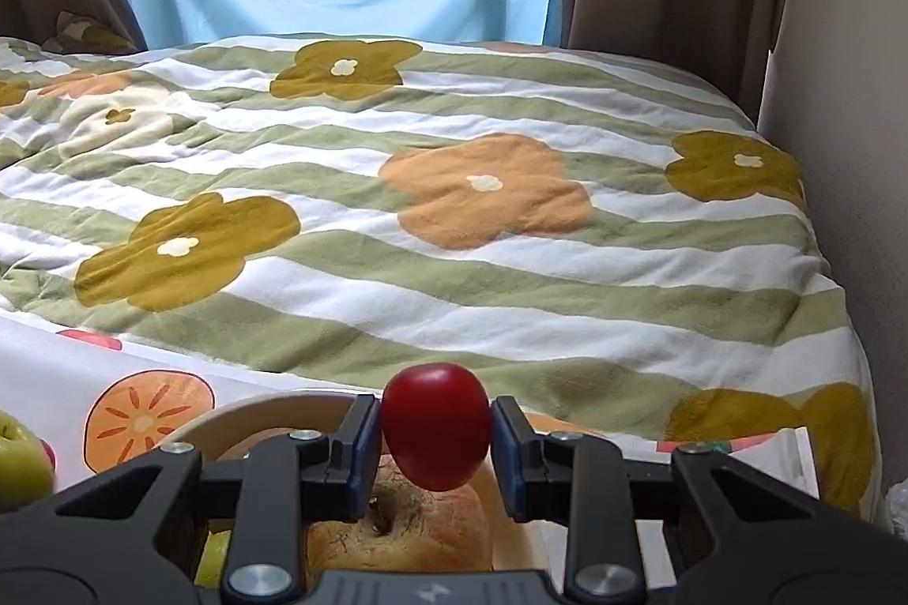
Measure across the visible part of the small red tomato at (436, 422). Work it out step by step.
Physical span ≈ 3.2 cm
Edge pixels: (421, 365), (454, 489)
Apparent span = √((454 − 421)² + (489 − 365)²) = 128 px
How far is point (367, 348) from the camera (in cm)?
58.9
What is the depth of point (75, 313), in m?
0.64
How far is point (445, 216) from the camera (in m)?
0.74
